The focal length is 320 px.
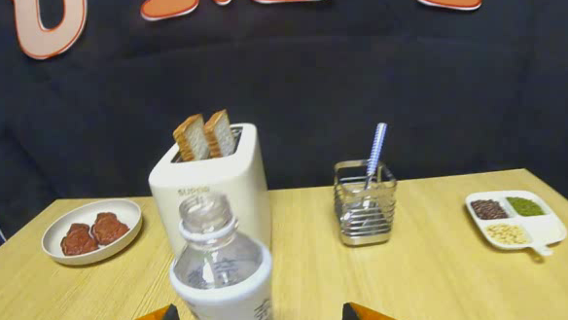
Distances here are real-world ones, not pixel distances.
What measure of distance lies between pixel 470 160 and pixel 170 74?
626 mm

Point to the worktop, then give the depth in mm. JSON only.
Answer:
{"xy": [507, 304], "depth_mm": 251}

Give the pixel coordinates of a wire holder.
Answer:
(365, 203)

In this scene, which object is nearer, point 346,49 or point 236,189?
point 236,189

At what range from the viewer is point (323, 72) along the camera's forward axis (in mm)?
533

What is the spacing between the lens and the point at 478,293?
282 mm

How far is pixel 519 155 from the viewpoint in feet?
1.873

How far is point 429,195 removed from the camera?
1.769 ft

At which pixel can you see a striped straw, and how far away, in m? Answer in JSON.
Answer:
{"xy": [376, 151], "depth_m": 0.444}

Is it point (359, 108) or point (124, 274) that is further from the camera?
point (359, 108)

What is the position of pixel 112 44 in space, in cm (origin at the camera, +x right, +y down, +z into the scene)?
(-33.8, -27.5, 53.7)

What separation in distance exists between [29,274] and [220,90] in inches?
19.46

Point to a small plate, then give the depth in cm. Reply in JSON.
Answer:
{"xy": [92, 231], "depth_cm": 45.8}

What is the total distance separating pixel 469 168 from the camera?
0.592 m

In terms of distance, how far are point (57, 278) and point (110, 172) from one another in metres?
0.365

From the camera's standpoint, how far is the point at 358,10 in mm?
483

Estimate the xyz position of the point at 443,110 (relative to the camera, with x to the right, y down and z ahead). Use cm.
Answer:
(30.3, -11.1, 54.5)

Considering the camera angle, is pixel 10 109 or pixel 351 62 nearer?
pixel 351 62

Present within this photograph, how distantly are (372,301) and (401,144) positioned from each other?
0.368 metres

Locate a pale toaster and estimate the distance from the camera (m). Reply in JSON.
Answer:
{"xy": [215, 183], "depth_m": 0.317}

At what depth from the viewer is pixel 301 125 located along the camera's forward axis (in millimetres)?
576

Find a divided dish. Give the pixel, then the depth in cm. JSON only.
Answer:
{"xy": [514, 219], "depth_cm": 38.3}

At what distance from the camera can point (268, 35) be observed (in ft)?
1.678
